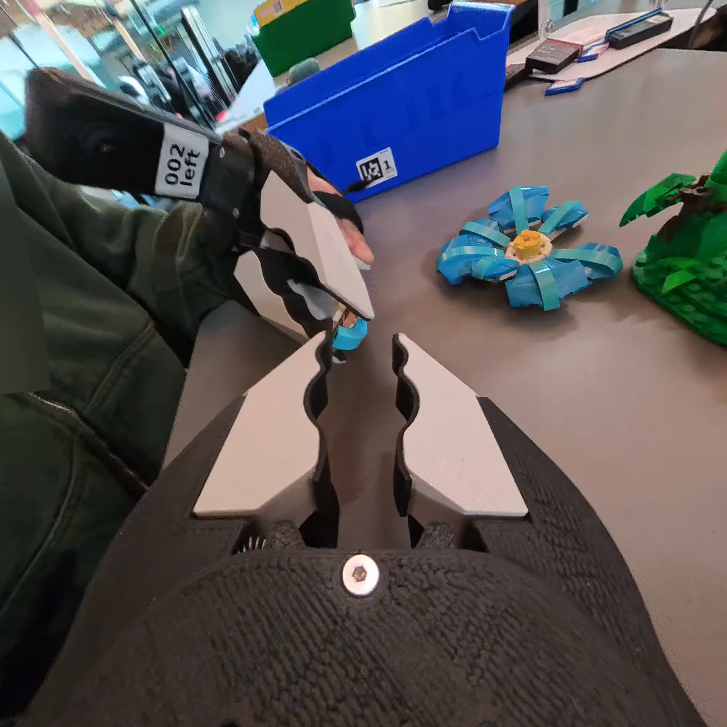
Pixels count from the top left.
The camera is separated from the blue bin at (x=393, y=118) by 12.0 inches.
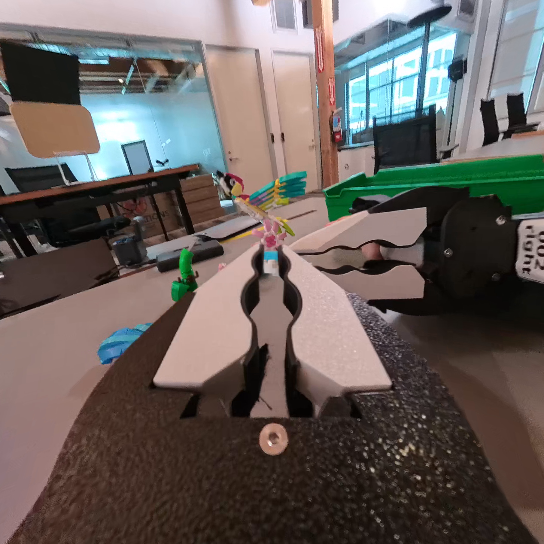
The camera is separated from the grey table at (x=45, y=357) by 10.9 inches.
